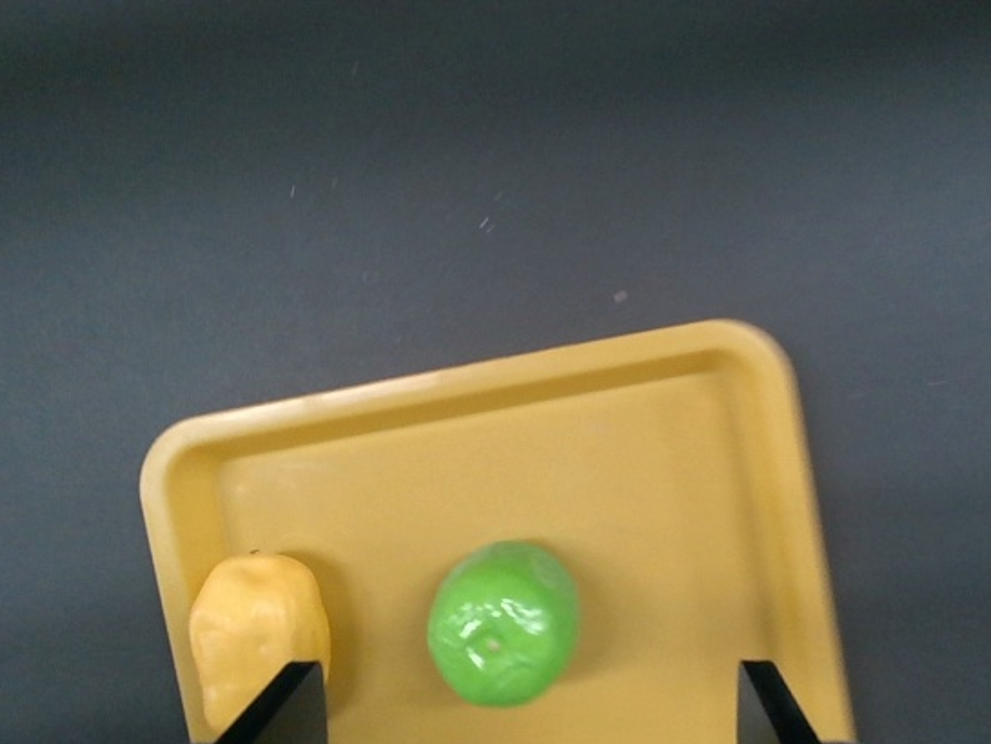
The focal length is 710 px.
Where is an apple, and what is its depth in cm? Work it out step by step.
Position in the image: (503, 621)
Endpoints: (503, 541), (503, 706)
Apparent size = 706 − 541 = 165 px
Real size ≈ 7.6 cm
Distance from the camera = focal length × real size ÷ apparent size = 710 × 7.6 ÷ 165 = 32.7 cm
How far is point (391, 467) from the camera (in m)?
0.37
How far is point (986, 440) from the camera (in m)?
0.37
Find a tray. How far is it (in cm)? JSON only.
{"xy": [705, 416], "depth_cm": 36.5}
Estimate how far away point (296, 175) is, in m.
0.37
